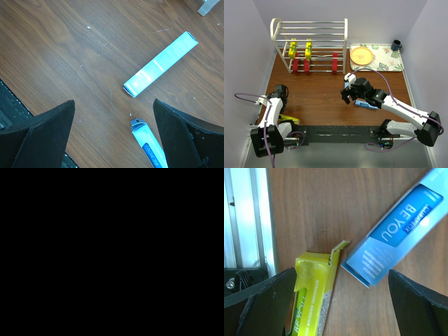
<question>Exercise: find the lateral displacement from the fingertips to the aluminium rail at 241,207. Answer in inches. No need to be exact. Count right as positive.</question>
<answer>-5</answer>
<question>After a 1.4 inches push forward along its pointing axis, is the end effector still shy of the aluminium rail at 241,207?</question>
<answer>Yes</answer>
<question>Need depth of the yellow carton at 311,301 from the camera. Answer in inches. No need to be exact.</question>
<answer>6</answer>
<question>Which side would I find the yellow carton at 311,301 on relative to my fingers, left or right?</question>
<answer>left</answer>
